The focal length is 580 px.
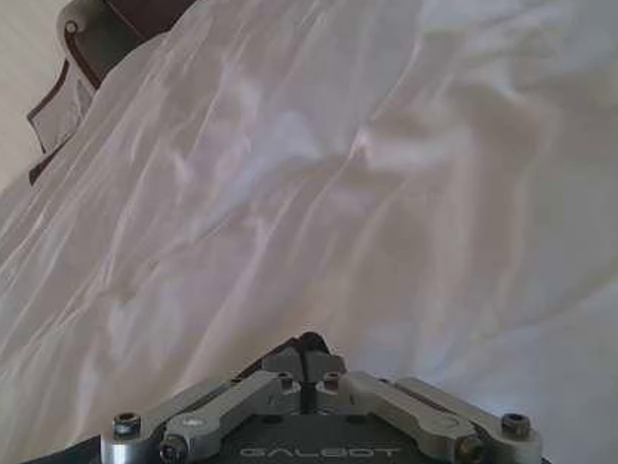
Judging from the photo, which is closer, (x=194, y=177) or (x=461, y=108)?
(x=461, y=108)

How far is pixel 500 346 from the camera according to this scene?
208 mm

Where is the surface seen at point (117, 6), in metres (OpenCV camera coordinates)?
(-0.974, -1.149, 2.893)

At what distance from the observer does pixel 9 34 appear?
3437 millimetres

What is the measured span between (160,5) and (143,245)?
271.2cm

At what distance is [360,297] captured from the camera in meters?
0.276

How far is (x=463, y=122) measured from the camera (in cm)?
30.7

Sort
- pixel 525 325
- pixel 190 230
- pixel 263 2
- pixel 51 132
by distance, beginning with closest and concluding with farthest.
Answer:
pixel 525 325, pixel 190 230, pixel 263 2, pixel 51 132

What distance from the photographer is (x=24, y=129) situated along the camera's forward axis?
12.518 feet

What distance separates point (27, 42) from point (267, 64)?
348.6 centimetres

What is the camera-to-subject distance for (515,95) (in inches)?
11.53

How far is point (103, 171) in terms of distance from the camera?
30.19 inches

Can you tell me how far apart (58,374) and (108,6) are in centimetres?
292.5

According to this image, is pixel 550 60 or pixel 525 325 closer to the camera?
pixel 525 325

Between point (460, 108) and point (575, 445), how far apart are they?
19.6cm

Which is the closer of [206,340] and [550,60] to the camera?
[550,60]

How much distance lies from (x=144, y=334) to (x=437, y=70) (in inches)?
10.24

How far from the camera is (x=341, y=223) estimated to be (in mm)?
330

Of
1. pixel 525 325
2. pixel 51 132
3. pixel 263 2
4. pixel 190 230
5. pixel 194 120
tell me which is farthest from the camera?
pixel 51 132

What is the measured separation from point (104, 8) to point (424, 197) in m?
3.052

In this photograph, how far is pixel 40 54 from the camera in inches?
138.05

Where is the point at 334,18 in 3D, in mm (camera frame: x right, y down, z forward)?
(24, -205, 560)

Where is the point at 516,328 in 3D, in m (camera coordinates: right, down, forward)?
(0.072, 0.034, 0.208)
